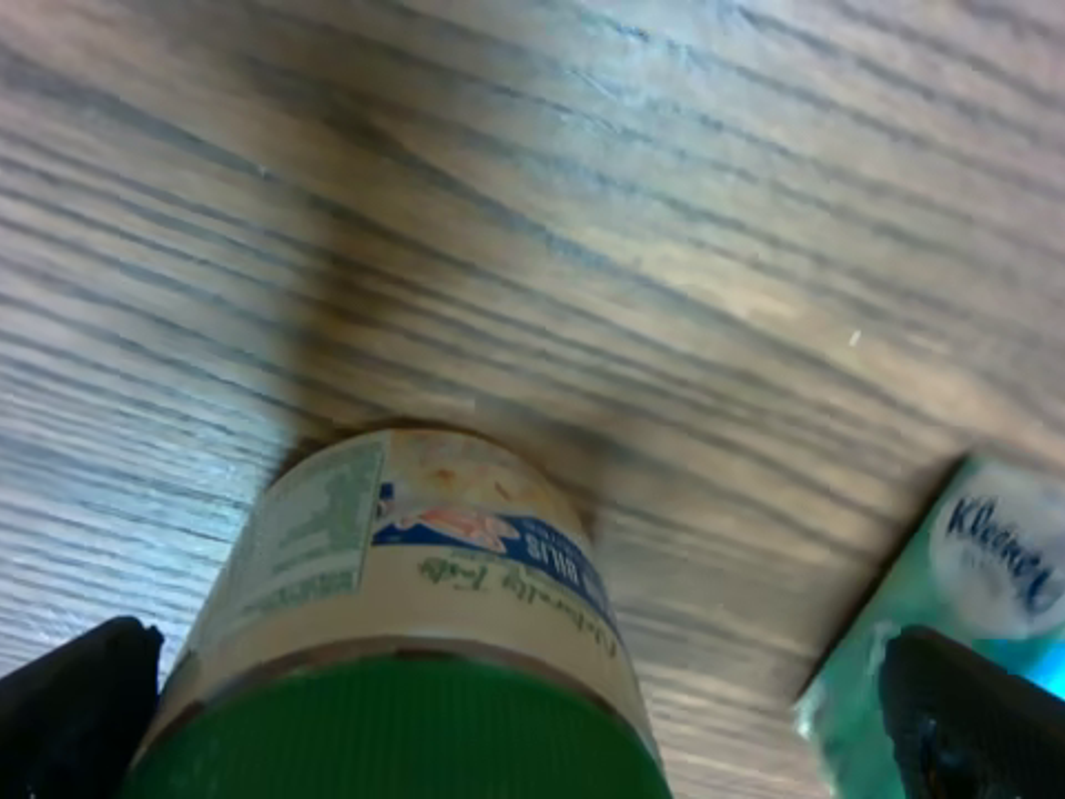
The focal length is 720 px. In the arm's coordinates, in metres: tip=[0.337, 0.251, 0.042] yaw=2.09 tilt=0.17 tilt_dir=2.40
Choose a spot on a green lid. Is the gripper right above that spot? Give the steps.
Green lid: pixel (404, 733)
Where the gripper would land: (502, 491)
Gap right in the picture ≈ -0.016 m
Gap up in the picture ≈ 0.013 m, after correcting for the viewing angle (in raw pixels, the point is below the landing spot)
Picture right, in the arm's axes = (cos(yaw), sin(yaw)) = (cos(2.09), sin(2.09)) = (-0.496, 0.868)
Picture up, in the arm's axes = (-sin(yaw), cos(yaw)) = (-0.868, -0.496)
Move = gap right · picture right + gap up · picture up = -0.016 · (-0.496, 0.868) + 0.013 · (-0.868, -0.496) = (-0.003, -0.020) m
Target = tip + move = (0.337, 0.251) + (-0.003, -0.020) = (0.334, 0.231) m
Length of the move = √((-0.003)² + (-0.020)²) = 0.02022 m
Lined up (within 0.02 m)? 0.02022 ≥ 0.02, so no
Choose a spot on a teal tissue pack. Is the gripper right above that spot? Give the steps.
Teal tissue pack: pixel (1035, 600)
Where the gripper would land: (502, 491)
Gap right in the picture ≈ 0.085 m
Gap up in the picture ≈ -0.008 m
Picture right, in the arm's axes = (cos(yaw), sin(yaw)) = (cos(2.09), sin(2.09)) = (-0.496, 0.868)
Picture up, in the arm's axes = (-sin(yaw), cos(yaw)) = (-0.868, -0.496)
Move = gap right · picture right + gap up · picture up = 0.085 · (-0.496, 0.868) + (-0.008) · (-0.868, -0.496) = (-0.035, 0.078) m
Target = tip + move = (0.337, 0.251) + (-0.035, 0.078) = (0.302, 0.329) m
Length of the move = √((-0.035)² + 0.078²) = 0.085 m
Lined up (within 0.02 m)? 0.085 ≥ 0.02, so no
